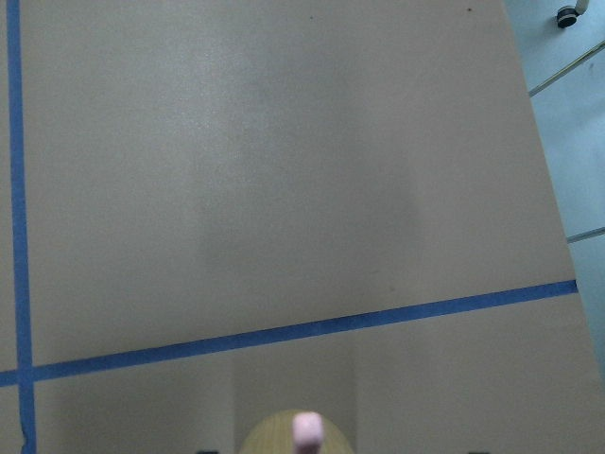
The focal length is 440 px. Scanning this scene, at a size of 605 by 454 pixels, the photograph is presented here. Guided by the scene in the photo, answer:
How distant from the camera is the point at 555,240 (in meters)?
0.338

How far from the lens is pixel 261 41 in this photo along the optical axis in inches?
13.88

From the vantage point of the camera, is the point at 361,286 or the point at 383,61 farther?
the point at 383,61

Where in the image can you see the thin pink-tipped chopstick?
[308, 428]

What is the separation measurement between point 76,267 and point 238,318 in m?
0.122

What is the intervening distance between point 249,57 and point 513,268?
264mm

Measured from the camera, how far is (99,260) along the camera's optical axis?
1.035 feet

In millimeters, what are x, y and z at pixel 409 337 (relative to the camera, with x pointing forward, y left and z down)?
(319, -77, 81)

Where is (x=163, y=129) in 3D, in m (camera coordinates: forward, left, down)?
(0.335, 0.108, -0.074)

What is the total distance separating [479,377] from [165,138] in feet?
0.961

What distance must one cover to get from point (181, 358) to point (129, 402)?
0.044 metres

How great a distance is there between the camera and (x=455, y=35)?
0.364m

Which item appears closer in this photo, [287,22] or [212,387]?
[212,387]

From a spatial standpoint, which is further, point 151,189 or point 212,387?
point 151,189

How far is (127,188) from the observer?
0.325 metres

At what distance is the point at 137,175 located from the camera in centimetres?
32.8

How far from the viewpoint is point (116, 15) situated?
0.349 metres

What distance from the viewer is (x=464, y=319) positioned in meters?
0.323
